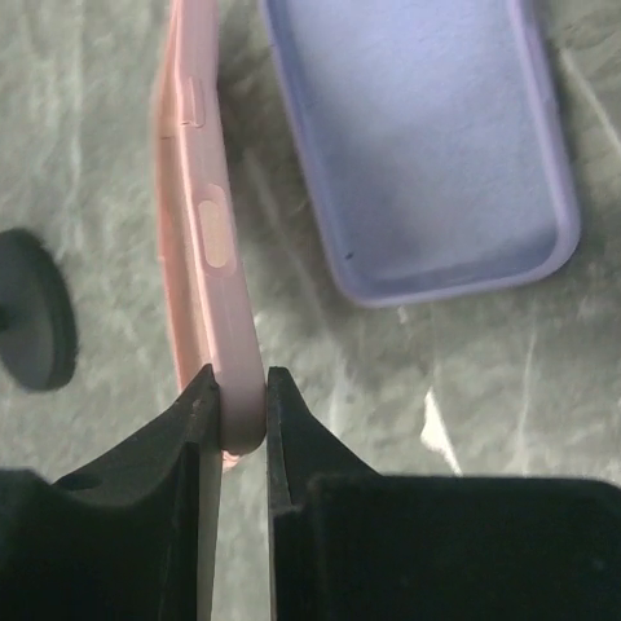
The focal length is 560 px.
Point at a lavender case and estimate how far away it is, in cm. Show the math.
Pixel: (419, 89)
Endpoints: (302, 160), (557, 109)
Span in pixels = sqrt((557 - 302)^2 + (160 - 109)^2) = 260 px
Physical span: about 7.9 cm
Distance from the camera = focal length * physical span / span in pixels = 560 * 7.9 / 260 = 17.0 cm
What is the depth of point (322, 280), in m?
0.206
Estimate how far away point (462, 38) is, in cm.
15.1
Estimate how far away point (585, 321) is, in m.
0.150
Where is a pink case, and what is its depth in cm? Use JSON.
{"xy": [214, 337], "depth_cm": 13.1}
